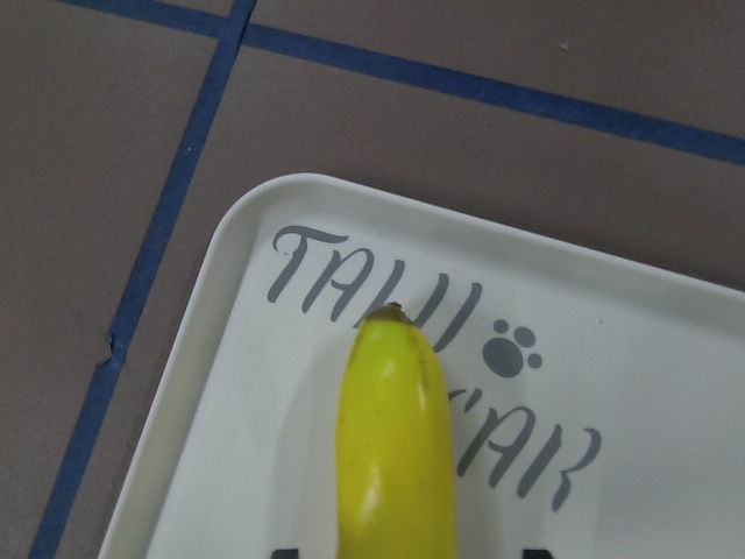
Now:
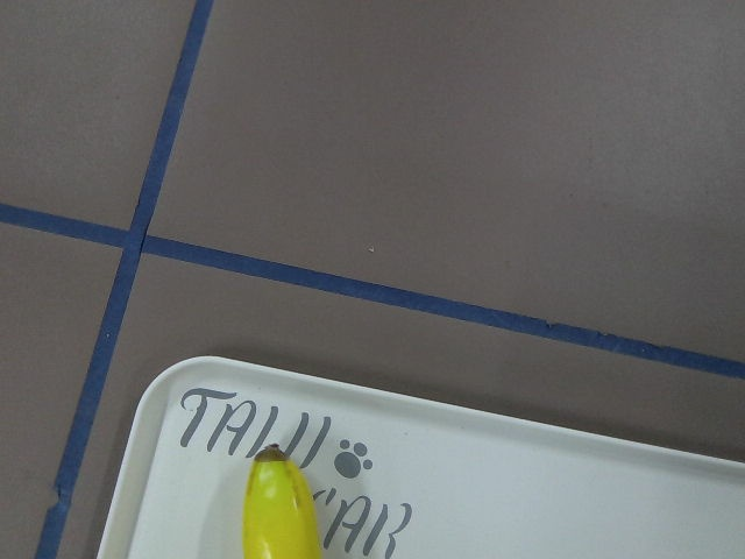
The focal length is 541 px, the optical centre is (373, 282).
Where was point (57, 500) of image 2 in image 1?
[109, 354]
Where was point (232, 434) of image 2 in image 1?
[337, 293]
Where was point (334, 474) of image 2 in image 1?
[481, 368]
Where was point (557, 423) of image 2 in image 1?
out of view
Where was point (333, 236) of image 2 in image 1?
[506, 27]
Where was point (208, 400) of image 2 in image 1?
[309, 242]
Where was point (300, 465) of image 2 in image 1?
[432, 346]
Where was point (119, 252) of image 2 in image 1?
[213, 43]
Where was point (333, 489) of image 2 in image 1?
[478, 391]
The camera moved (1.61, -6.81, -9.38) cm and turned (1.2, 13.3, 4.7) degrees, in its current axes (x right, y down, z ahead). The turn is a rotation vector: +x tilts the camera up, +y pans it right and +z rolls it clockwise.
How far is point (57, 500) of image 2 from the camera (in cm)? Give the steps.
Match in image 1: (109, 354)
Lens distortion: small
Corrected for the turn = (109, 354) rotated by (-1.2, -13.3, -4.7) degrees = (-62, 409)
Disparity in x = -62 - 57 = -119 px
Pixels from centre = -62 - 373 = -435 px
Depth = (focal length · move right - pixels from centre · move ahead) / disparity = (541 · 1.61 - (-435) · (-9.38)) / (-119) = (871.01 - 4080.3) / (-119) = -3209.29 / (-119) = 27.0 cm
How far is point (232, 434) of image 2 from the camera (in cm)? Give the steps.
Match in image 1: (337, 293)
Lens distortion: small
Corrected for the turn = (337, 293) rotated by (-1.2, -13.3, -4.7) degrees = (208, 313)
Disparity in y = 313 - 434 = -121 px
Pixels from centre = 313 - 282 = 31 px
Depth = (focal length · move down - pixels from centre · move ahead) / disparity = (541 · (-6.81) - 31 · (-9.38)) / (-121) = (-3684.21 - (-290.78)) / (-121) = -3393.43 / (-121) = 28.0 cm
